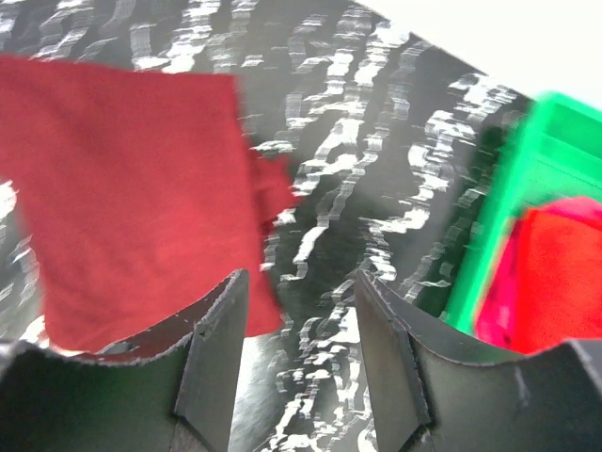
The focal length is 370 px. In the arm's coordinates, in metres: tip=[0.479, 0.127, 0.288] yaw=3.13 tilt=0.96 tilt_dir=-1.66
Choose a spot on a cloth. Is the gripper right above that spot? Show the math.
Cloth: pixel (147, 197)
Spot straight below the gripper: (277, 267)
Offset right in the image ~ -0.139 m
Offset up in the image ~ 0.075 m
Image right, in the arm's axes = (cos(yaw), sin(yaw)) = (cos(3.13), sin(3.13)) = (-1.000, 0.012)
Image up, in the arm's axes = (-sin(yaw), cos(yaw)) = (-0.012, -1.000)
Move = offset right * image right + offset up * image up = -0.139 * (-1.000, 0.012) + 0.075 * (-0.012, -1.000) = (0.138, -0.077) m
Goal = tip + move = (0.479, 0.127) + (0.138, -0.077) = (0.617, 0.050) m
Length of the move = sqrt(0.138**2 + (-0.077)**2) = 0.158 m
Lined up (within 0.02 m)? 0.158 >= 0.02, so no
